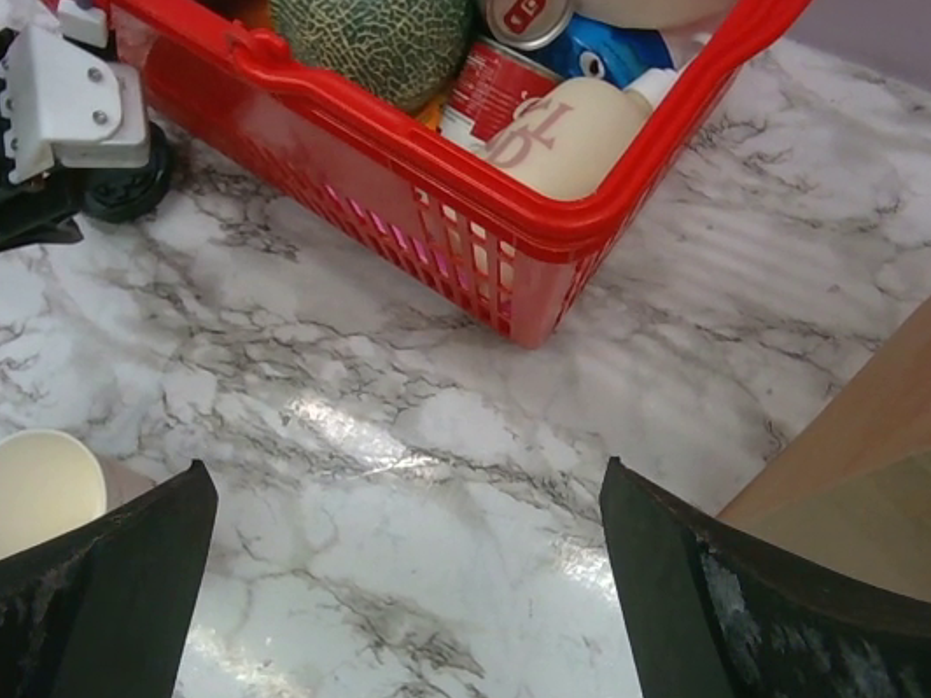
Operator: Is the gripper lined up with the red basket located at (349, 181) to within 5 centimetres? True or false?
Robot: false
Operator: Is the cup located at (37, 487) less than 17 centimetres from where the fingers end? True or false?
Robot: false
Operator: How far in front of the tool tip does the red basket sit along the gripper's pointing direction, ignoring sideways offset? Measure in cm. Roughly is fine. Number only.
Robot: 23
